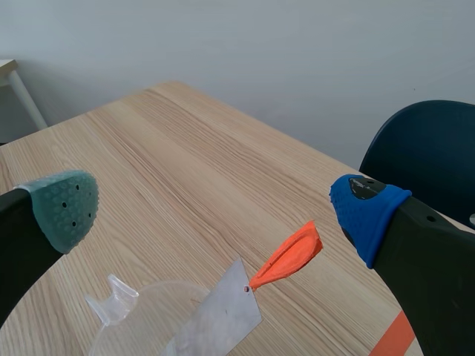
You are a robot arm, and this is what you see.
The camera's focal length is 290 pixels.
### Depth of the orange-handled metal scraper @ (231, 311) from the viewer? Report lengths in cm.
18.4cm

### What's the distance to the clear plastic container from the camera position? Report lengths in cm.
23.1cm

